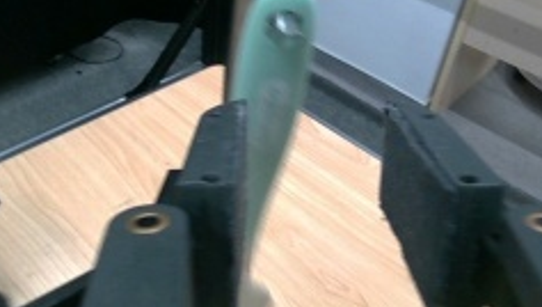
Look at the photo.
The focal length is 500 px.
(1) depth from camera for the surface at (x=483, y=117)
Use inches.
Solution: around 70.1 in
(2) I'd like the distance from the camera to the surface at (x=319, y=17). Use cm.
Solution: around 180.9 cm
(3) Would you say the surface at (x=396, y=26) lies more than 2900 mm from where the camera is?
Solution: no
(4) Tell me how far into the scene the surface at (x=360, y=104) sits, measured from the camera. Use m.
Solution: around 1.800 m
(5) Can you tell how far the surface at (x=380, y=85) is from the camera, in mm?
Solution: around 1757 mm
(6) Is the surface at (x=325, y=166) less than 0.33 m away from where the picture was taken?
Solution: no
